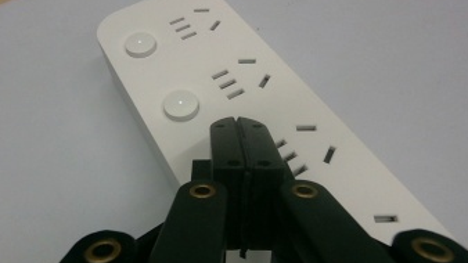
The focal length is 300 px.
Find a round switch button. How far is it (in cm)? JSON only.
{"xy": [179, 104], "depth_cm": 12.2}
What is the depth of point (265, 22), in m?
0.20
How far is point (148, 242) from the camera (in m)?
0.07
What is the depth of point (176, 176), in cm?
10.6
